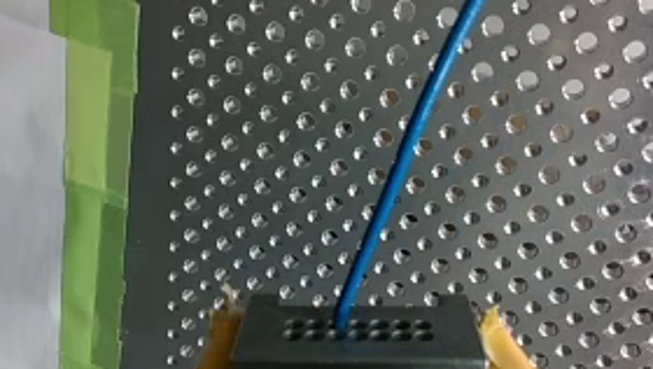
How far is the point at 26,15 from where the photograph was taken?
382mm

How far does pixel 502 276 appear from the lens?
350mm

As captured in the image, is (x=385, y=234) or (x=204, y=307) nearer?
(x=385, y=234)

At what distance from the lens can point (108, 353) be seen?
45.0cm

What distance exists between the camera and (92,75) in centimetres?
38.2

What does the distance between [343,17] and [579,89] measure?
0.111m

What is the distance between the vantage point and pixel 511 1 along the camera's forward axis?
1.004ft

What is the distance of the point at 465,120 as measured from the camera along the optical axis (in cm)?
33.0

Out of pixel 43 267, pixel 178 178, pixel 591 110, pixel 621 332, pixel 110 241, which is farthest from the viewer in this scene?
pixel 43 267

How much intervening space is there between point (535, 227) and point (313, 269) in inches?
4.73

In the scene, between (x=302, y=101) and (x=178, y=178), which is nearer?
(x=302, y=101)

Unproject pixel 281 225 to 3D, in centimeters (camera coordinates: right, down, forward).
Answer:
(-2.5, 2.2, 37.8)

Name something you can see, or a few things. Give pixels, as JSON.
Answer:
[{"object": "dark connector", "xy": [360, 335]}]

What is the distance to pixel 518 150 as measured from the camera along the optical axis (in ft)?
1.071

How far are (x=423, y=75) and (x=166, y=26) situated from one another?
0.131 m

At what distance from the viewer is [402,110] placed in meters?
0.337

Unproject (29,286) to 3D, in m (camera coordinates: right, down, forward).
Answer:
(-0.191, 0.065, 0.455)

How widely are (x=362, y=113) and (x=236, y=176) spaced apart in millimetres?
78
